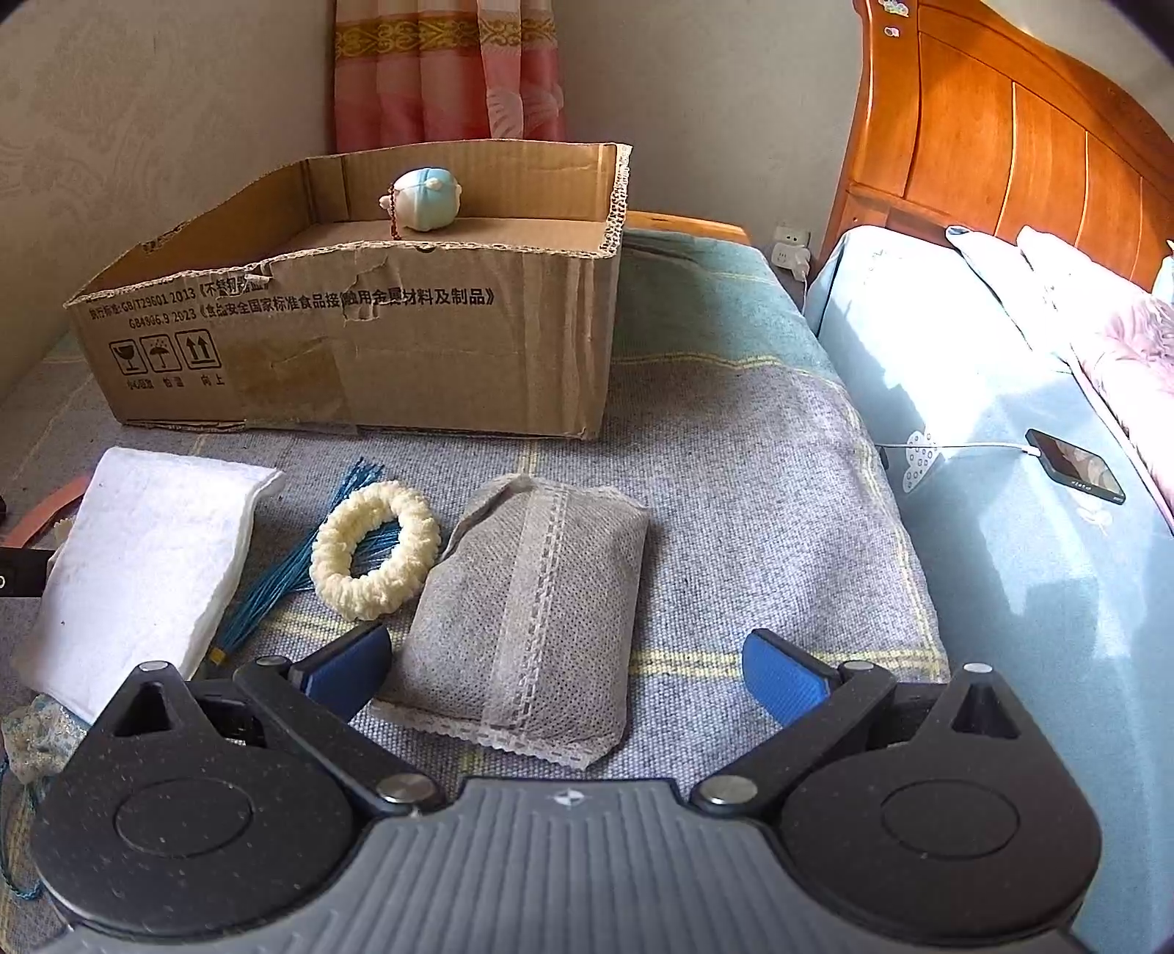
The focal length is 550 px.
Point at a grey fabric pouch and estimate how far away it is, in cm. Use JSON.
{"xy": [529, 595], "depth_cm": 13.9}
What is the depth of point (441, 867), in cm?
4.7
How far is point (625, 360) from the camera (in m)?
0.250
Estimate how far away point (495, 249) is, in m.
0.147
